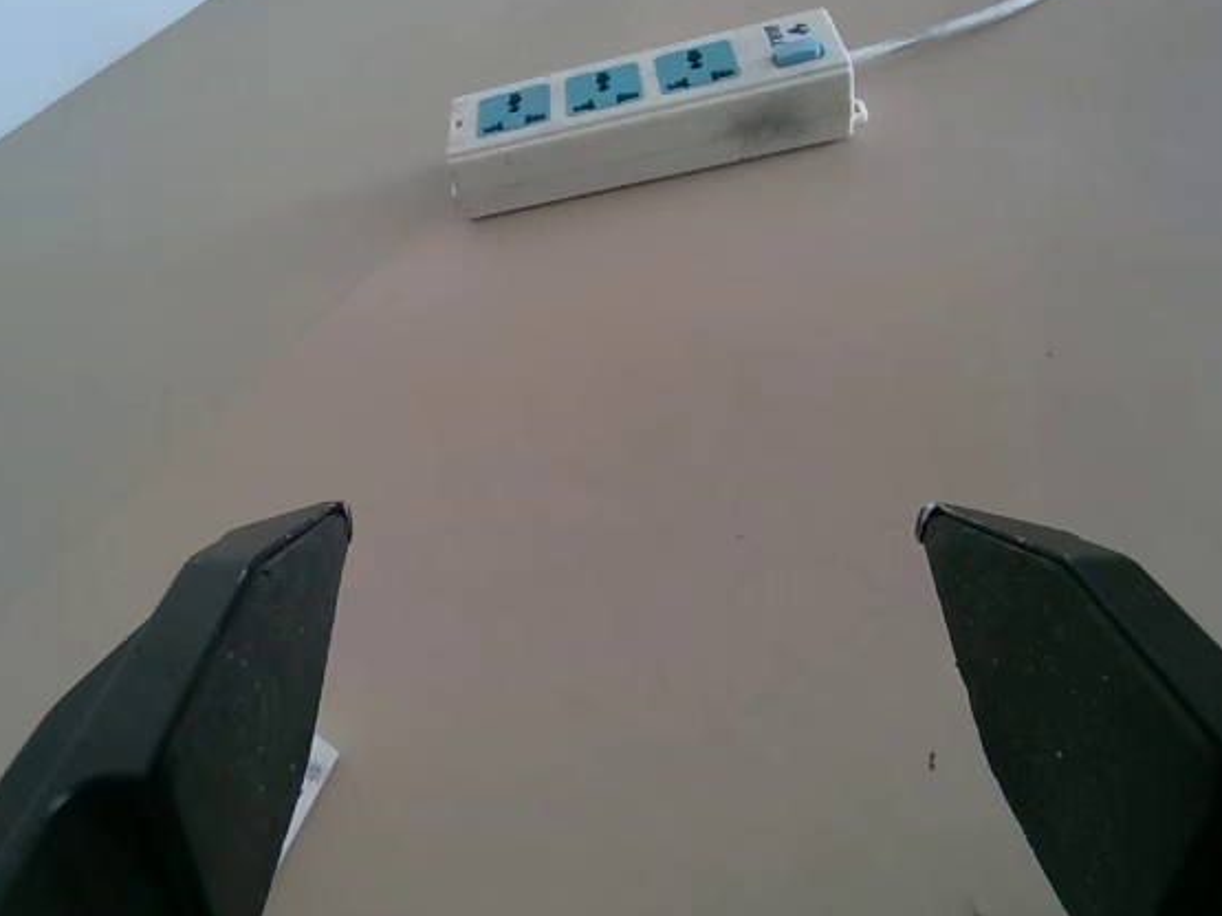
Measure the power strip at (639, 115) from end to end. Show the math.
Physical size ≈ 17.5 cm
Edges: (448, 158), (853, 69)
Size in pixels = √((853 − 448)² + (158 − 69)²) = 415 px
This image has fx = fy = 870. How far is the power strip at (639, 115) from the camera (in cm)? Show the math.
Depth = focal length × physical size ÷ size in pixels = 870 × 17.5 ÷ 415 = 36.7 cm
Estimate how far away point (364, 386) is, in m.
0.351
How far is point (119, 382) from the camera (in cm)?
39.5
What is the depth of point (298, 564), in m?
0.087
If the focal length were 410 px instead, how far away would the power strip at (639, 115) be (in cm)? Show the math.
Depth = focal length × physical size ÷ size in pixels = 410 × 17.5 ÷ 415 = 17.3 cm
